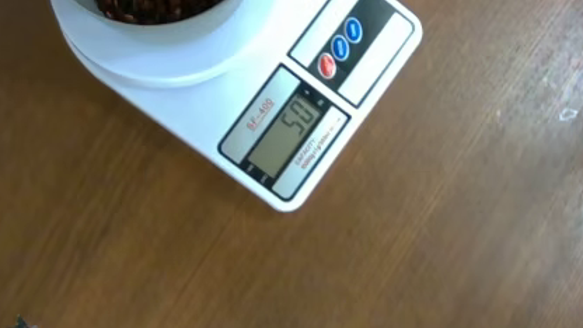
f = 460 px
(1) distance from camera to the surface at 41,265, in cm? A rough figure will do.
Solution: 28
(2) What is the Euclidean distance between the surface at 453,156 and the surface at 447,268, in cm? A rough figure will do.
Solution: 7
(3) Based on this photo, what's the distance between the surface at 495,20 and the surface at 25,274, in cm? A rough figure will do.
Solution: 35
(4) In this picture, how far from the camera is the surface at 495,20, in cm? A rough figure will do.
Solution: 33
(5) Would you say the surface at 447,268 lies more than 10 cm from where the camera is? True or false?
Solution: true
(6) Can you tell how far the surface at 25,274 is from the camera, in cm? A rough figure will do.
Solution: 27
